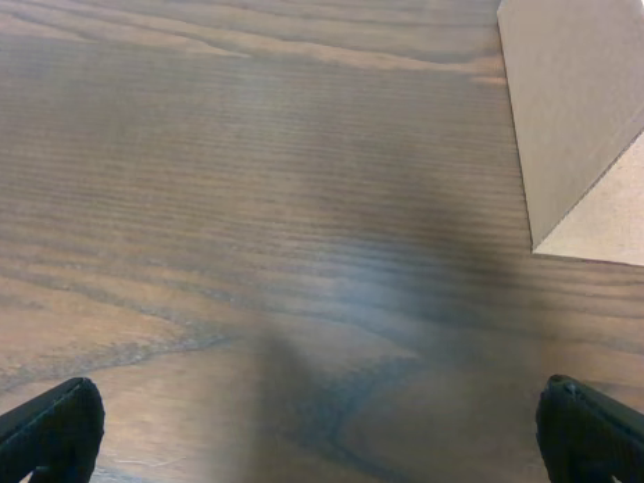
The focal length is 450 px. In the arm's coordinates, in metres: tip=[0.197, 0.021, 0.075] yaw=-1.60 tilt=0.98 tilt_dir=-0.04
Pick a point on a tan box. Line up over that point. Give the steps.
Tan box: pixel (639, 95)
Spot straight below the gripper: (311, 462)
Error right in the image ≈ 0.107 m
Error up in the image ≈ 0.103 m
Image right, in the arm's axes = (cos(yaw), sin(yaw)) = (cos(-1.60), sin(-1.60)) = (-0.029, -1.000)
Image up, in the arm's axes = (-sin(yaw), cos(yaw)) = (1.000, -0.029)
Move = error right × image right + error up × image up = 0.107 × (-0.029, -1.000) + 0.103 × (1.000, -0.029) = (0.100, -0.110) m
Target = tip + move = (0.197, 0.021) + (0.100, -0.110) = (0.297, -0.089) m
Length of the move = √(0.100² + (-0.110)²) = 0.149 m
Lined up before moving (within 0.02 m)? 0.149 ≥ 0.02, so no
